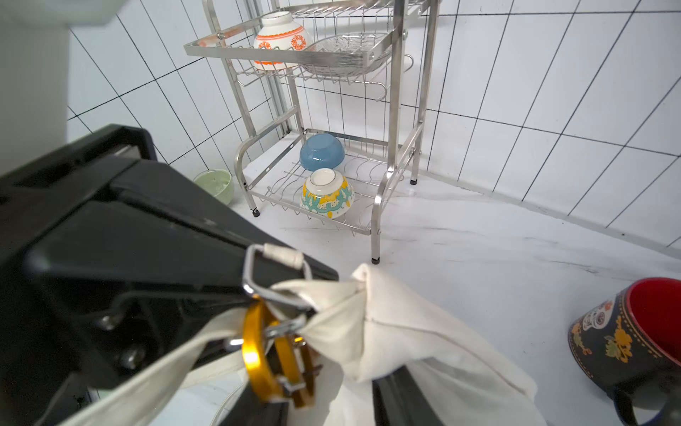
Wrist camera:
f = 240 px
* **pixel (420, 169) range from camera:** 61.6 cm
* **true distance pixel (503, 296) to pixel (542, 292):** 6.0 cm
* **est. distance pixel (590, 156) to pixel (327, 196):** 45.5 cm
